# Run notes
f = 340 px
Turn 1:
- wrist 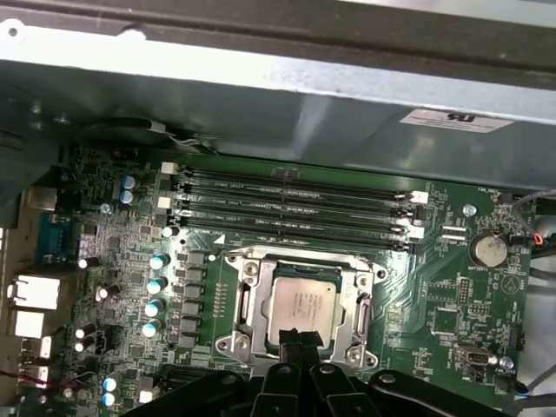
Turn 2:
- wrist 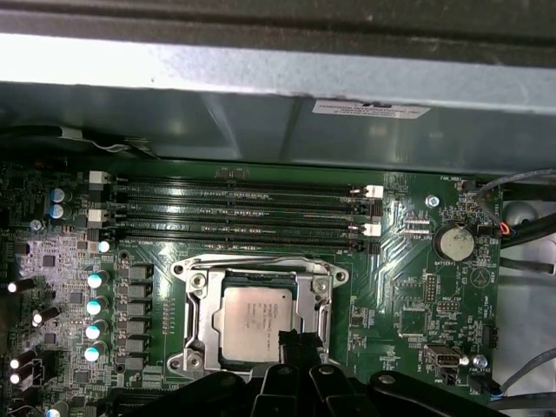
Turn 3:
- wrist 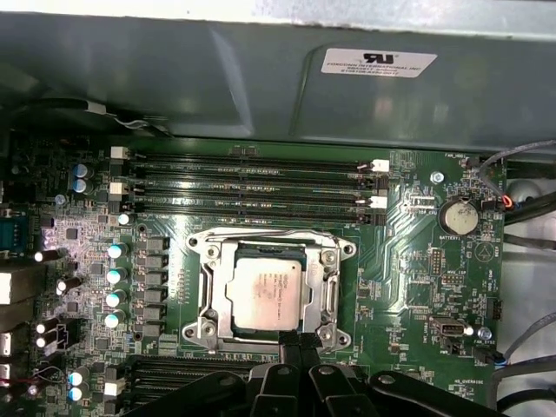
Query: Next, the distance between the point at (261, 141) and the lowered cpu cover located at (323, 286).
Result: 9.4 centimetres.
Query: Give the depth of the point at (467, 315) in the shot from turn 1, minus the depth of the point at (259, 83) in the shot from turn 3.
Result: 9.8 centimetres.
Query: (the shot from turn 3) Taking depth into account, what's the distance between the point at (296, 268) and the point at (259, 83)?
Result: 11.4 centimetres.
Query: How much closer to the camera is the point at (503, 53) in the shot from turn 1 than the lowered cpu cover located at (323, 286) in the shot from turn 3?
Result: 13.7 centimetres.
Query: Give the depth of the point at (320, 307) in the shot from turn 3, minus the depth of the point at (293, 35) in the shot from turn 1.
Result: 13.6 centimetres.
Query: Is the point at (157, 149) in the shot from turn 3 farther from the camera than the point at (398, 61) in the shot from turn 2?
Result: Yes.
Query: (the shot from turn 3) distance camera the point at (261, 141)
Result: 20.9 centimetres.
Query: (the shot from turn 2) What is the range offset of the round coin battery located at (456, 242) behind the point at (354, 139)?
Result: 6.6 centimetres.
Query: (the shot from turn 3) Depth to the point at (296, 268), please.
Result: 20.1 centimetres.
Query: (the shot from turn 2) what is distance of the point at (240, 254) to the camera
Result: 19.9 centimetres.
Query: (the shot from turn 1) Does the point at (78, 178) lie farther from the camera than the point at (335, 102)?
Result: Yes.
